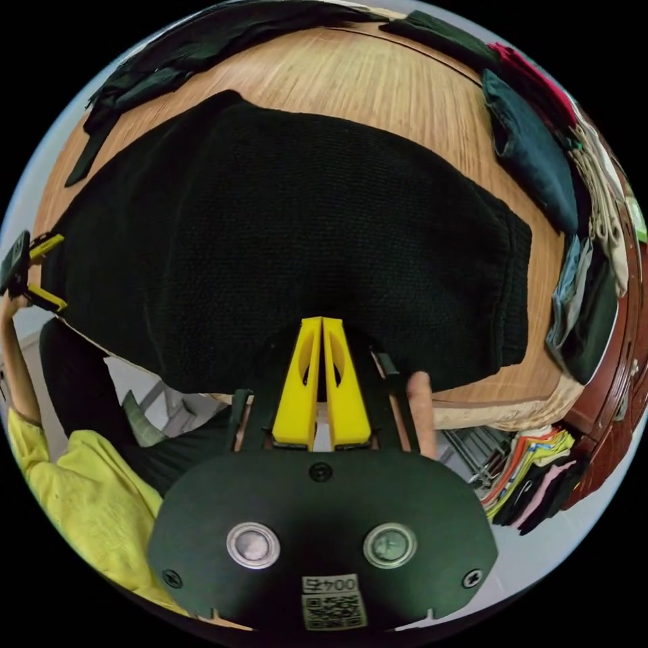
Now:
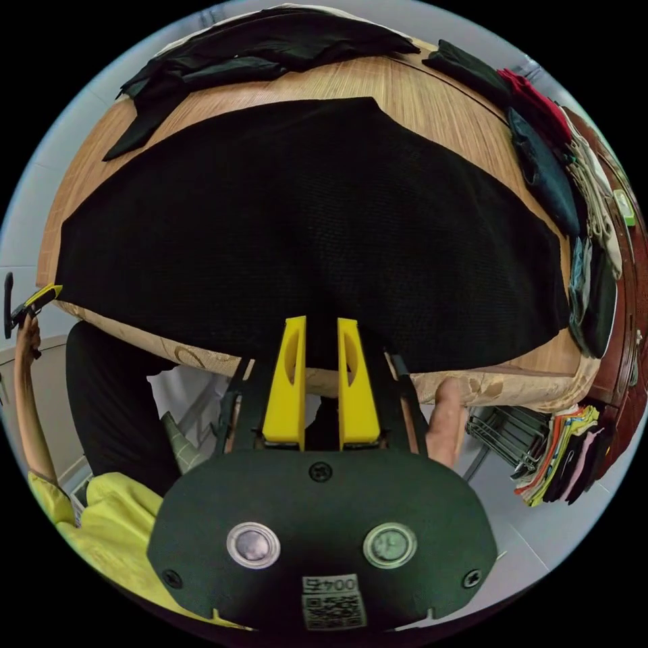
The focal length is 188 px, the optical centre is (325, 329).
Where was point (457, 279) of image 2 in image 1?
[282, 306]
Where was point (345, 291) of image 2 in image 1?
[166, 324]
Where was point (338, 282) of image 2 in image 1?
[161, 316]
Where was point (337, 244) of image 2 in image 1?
[159, 281]
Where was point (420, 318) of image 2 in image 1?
[231, 351]
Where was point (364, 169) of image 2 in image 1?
[189, 191]
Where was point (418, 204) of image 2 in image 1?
[237, 215]
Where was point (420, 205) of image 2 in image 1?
[239, 216]
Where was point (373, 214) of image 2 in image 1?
[186, 245]
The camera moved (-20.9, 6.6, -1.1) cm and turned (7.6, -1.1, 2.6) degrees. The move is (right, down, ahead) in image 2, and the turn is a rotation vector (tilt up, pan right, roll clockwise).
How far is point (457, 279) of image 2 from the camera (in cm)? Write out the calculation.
In image 1: (282, 306)
Lens distortion: too large to triangulate
Depth ≈ 20.0 cm
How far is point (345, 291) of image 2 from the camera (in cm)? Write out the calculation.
In image 1: (166, 324)
Lens distortion: too large to triangulate
Depth ≈ 19.3 cm
